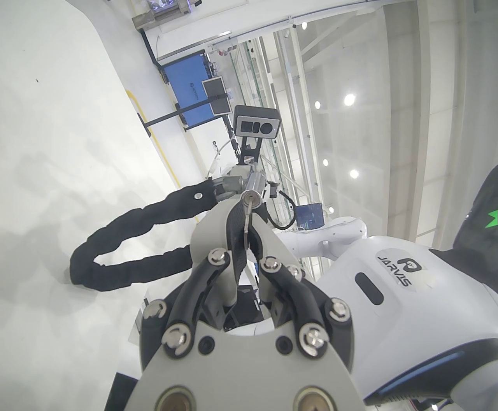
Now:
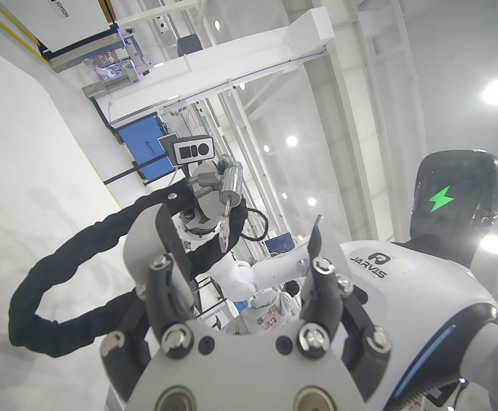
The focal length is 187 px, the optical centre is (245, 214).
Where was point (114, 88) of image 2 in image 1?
[164, 19]
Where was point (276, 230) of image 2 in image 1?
[308, 197]
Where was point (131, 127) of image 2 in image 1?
[177, 65]
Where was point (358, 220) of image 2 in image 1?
[401, 204]
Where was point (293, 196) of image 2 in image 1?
[335, 165]
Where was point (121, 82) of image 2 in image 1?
[172, 13]
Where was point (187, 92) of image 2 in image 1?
[240, 28]
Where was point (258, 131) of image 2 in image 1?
[312, 82]
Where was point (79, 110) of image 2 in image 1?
[128, 43]
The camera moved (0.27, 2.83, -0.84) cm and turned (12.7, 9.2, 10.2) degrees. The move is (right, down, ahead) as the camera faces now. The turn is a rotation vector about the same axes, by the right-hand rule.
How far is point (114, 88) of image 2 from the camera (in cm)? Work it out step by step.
Same point in image 1: (164, 19)
Lens distortion: too large to triangulate
Estimated depth: about 351.2 cm
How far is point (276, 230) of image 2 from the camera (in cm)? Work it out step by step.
Same point in image 1: (308, 197)
Lens distortion: small
Without the rotation = (308, 197) rotated by (-12.7, -9.2, -10.2) degrees = (276, 230)
Parallax in x = 276 - 276 = 0 px, too small to triangulate
Estimated depth: about 615.8 cm
